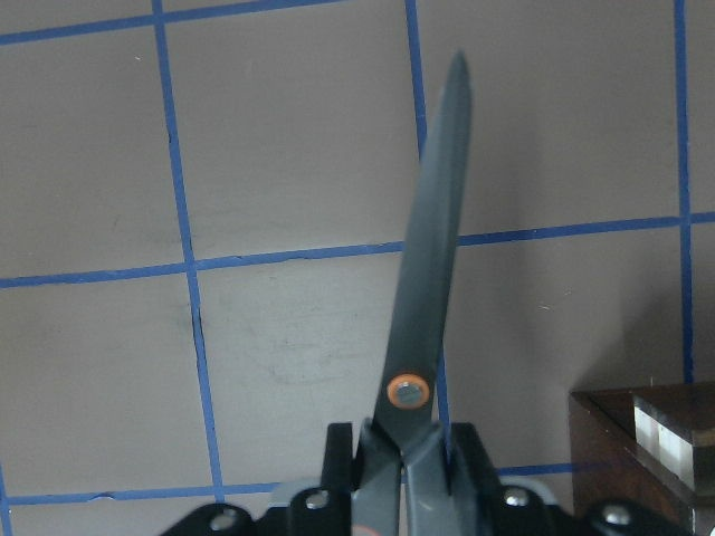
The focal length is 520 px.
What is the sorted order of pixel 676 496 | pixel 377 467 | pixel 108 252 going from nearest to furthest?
1. pixel 377 467
2. pixel 676 496
3. pixel 108 252

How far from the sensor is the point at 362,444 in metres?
0.14

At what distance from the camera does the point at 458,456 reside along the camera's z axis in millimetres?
140

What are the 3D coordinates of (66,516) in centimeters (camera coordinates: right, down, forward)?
(-32.3, 27.2, 56.0)

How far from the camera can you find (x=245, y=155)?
1.668ft

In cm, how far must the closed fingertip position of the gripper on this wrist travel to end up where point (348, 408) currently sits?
38.0

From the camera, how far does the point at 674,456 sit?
346 millimetres

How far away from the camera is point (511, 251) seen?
503 millimetres

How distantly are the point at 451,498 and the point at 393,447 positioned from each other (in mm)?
21

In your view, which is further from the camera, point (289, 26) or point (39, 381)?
point (39, 381)

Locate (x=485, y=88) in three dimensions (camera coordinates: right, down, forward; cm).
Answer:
(11.6, -16.9, 48.9)

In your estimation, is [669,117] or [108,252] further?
[108,252]

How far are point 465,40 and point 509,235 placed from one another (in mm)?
188

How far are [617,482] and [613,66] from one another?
0.37 metres

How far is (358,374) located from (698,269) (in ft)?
1.13

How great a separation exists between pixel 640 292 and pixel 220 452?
0.45 m

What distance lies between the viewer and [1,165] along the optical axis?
523mm

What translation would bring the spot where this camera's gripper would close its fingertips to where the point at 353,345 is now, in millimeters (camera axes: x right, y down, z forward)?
(-21, 21, 362)

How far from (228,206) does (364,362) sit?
0.21 metres

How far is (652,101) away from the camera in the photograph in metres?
0.48

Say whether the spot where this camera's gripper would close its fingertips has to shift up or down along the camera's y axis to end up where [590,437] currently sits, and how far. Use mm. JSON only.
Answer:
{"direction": "down", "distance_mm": 94}

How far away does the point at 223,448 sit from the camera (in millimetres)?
541

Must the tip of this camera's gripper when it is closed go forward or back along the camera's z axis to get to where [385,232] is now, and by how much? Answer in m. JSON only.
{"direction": "forward", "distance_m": 0.348}

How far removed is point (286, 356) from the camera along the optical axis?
0.53 meters

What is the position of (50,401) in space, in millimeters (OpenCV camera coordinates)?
(-331, 143, 547)

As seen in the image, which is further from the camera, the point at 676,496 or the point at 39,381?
the point at 39,381

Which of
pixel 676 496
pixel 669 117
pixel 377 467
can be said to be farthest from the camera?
pixel 669 117
